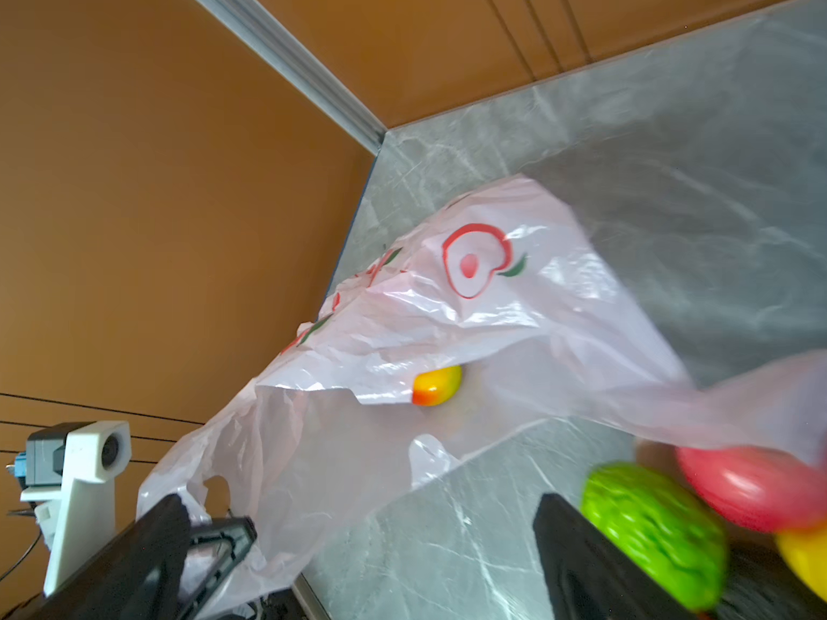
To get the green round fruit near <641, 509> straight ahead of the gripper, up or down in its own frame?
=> down
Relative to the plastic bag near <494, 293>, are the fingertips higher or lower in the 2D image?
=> lower
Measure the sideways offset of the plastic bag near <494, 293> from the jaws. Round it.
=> right: 9cm
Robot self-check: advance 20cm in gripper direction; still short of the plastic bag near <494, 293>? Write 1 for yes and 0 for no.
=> 0
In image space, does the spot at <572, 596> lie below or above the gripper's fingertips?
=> below
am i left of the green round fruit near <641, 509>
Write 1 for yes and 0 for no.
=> 1
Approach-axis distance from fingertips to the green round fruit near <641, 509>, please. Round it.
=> roughly 7cm
